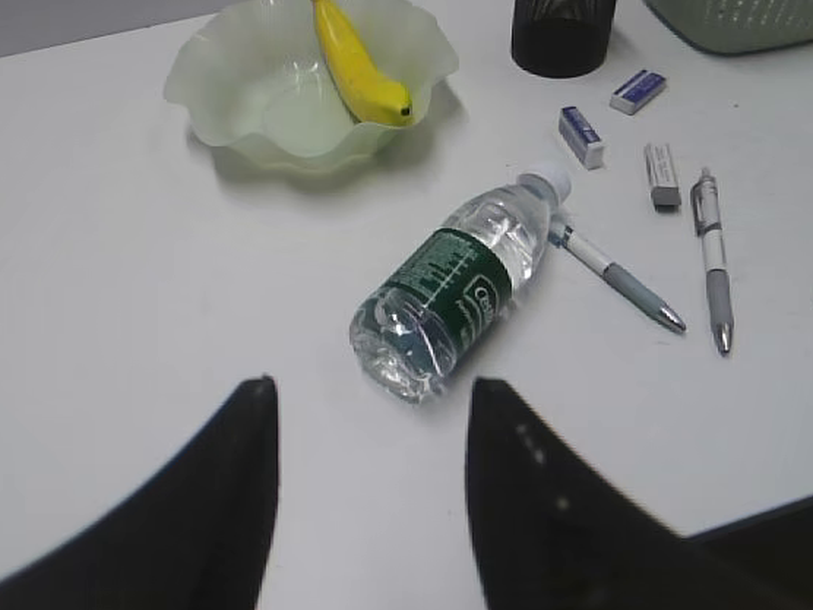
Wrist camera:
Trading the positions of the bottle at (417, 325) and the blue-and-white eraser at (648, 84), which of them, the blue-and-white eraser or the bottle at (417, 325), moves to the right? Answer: The bottle.
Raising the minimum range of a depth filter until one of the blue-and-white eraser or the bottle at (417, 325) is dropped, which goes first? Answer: The bottle.
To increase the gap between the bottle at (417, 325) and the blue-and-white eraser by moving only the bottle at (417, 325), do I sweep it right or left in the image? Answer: Left.
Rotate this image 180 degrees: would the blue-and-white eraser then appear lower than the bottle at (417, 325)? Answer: Yes.
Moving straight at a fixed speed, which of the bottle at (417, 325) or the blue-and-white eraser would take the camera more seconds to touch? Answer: The blue-and-white eraser.
